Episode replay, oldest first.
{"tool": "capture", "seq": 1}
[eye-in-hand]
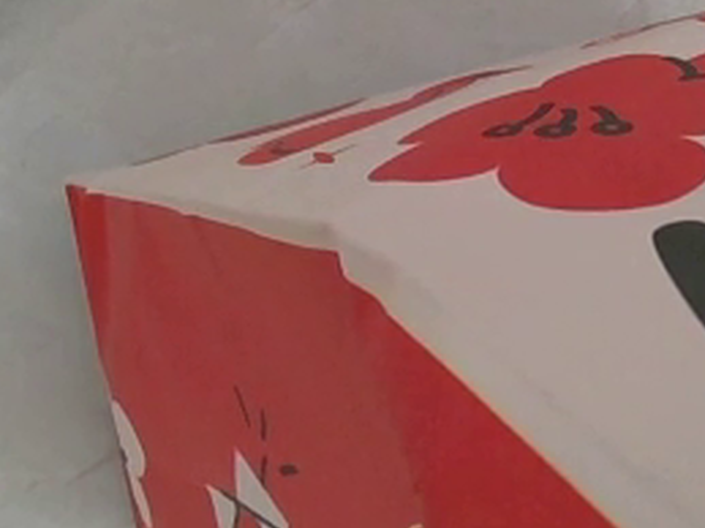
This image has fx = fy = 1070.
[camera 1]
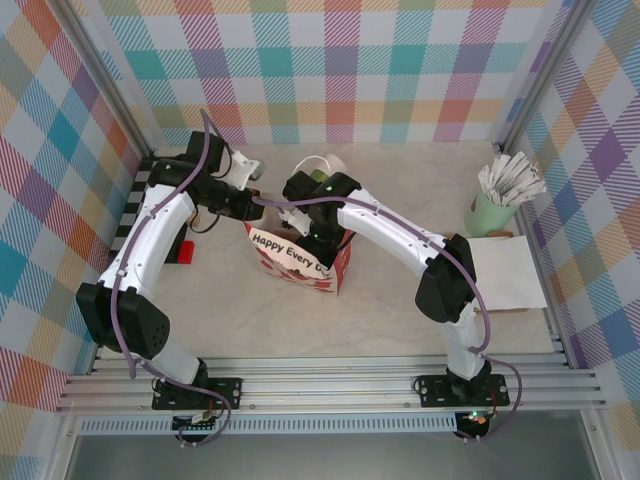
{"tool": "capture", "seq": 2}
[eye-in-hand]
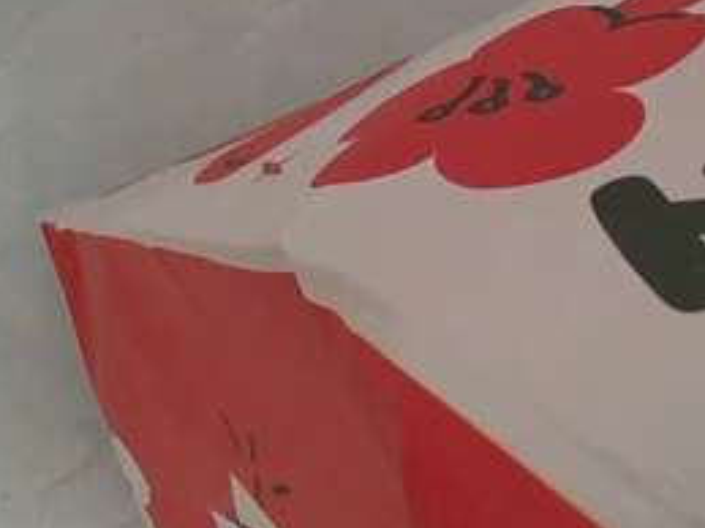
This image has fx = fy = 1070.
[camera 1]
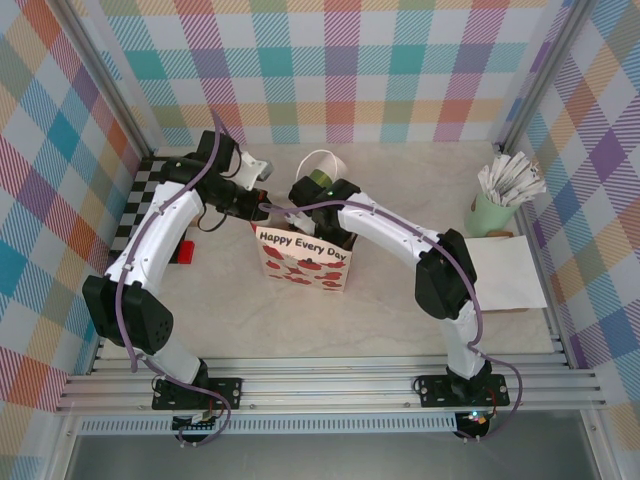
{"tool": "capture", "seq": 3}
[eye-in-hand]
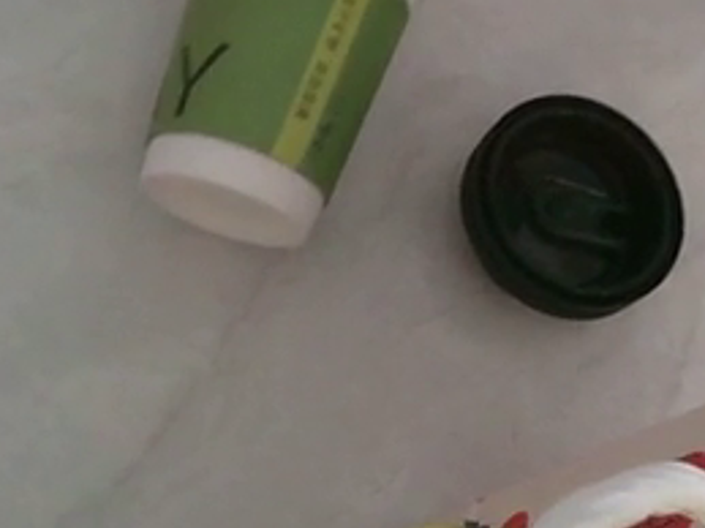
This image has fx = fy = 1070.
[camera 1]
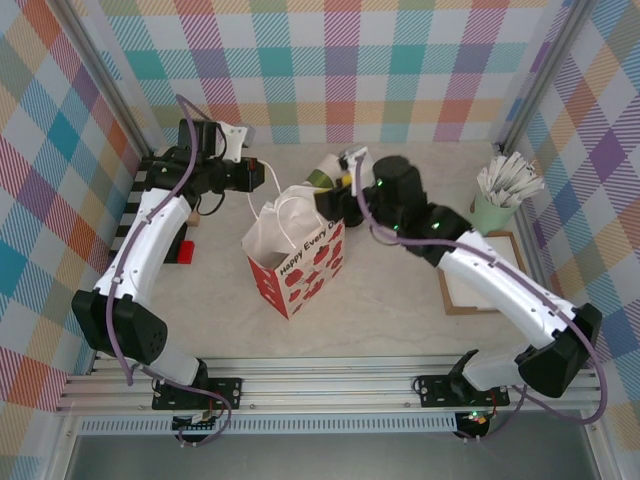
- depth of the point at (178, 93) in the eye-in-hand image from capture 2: 0.312 m
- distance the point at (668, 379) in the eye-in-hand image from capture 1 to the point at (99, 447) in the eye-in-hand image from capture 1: 0.269 m
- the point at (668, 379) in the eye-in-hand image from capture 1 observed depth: 0.065 m
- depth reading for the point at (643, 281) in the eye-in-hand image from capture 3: 0.406 m
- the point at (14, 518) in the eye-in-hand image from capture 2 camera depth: 0.303 m
